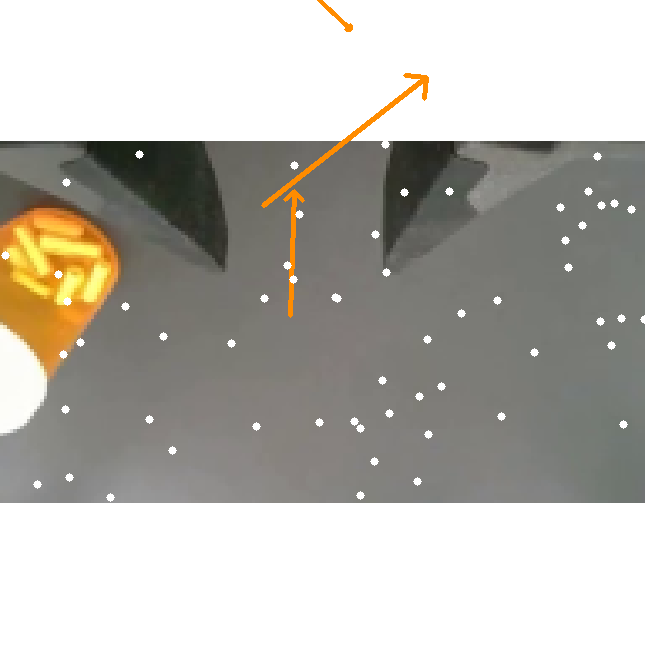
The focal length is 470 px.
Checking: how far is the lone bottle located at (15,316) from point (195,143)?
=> 7.4 cm
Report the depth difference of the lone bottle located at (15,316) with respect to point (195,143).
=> 3.6 cm
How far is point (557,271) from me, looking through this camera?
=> 17.0 cm
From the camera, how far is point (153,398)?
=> 22.4 cm
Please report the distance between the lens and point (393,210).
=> 9.2 cm
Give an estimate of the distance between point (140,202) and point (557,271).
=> 15.1 cm
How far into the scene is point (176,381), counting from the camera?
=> 21.7 cm
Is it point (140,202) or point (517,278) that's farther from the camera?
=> point (517,278)
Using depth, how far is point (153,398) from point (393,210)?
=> 17.2 cm
